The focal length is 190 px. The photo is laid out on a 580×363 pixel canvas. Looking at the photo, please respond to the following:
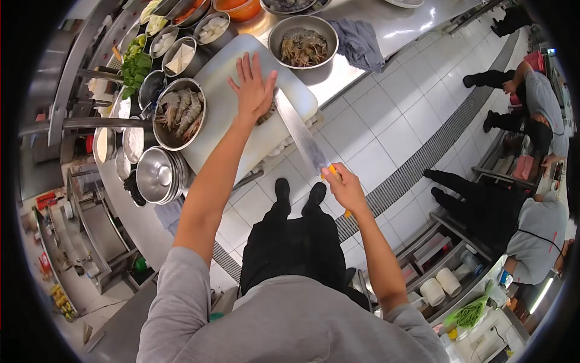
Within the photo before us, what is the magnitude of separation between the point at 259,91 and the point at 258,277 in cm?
49.5

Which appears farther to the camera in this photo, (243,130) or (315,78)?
(315,78)

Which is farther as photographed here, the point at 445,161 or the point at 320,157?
the point at 445,161

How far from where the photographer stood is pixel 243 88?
404 mm

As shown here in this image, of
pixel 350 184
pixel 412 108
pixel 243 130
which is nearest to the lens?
pixel 243 130

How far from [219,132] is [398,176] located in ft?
4.145

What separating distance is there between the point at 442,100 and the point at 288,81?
1442mm

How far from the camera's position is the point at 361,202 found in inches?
16.11

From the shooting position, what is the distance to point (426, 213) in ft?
4.159

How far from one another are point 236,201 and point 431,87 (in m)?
1.802

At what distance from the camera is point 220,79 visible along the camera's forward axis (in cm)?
42.2

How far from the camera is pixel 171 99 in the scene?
0.395m

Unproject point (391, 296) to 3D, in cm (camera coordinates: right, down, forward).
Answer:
(20.2, 25.8, 30.6)

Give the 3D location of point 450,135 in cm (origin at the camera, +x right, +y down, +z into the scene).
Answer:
(127.5, -35.3, 114.4)

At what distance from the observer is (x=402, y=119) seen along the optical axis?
1.201 metres

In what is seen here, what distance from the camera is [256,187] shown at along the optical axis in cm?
133.6

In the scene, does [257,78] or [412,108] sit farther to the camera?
[412,108]

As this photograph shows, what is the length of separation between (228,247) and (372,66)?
1.624m

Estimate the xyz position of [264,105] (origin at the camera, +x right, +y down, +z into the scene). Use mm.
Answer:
(-79, -168, 403)

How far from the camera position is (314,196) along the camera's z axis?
131.4 centimetres

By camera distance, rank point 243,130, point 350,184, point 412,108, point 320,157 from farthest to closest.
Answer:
point 412,108
point 320,157
point 350,184
point 243,130

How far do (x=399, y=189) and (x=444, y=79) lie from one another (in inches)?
41.91

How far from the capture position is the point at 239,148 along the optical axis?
36.7cm
